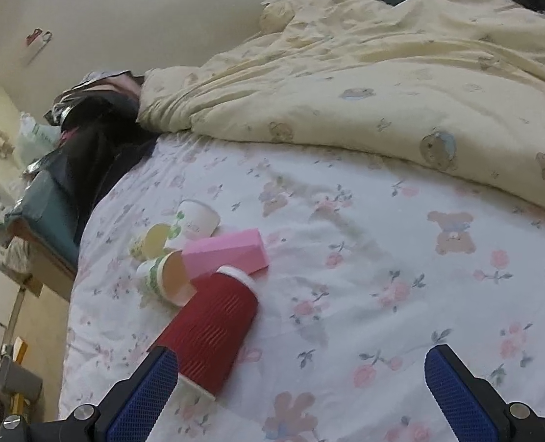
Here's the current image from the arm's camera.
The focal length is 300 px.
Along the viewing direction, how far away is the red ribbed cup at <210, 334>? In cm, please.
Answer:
I'd say 26.7 centimeters.
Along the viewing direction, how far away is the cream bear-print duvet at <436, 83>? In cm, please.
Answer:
I'd say 39.0 centimeters.
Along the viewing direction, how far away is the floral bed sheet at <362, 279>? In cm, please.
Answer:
I'd say 30.4 centimeters.
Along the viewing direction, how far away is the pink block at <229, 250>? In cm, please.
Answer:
I'd say 35.1 centimeters.
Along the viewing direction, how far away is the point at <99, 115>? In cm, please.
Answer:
I'd say 102.6 centimeters.
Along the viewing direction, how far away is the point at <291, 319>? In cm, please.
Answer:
I'd say 31.0 centimeters.
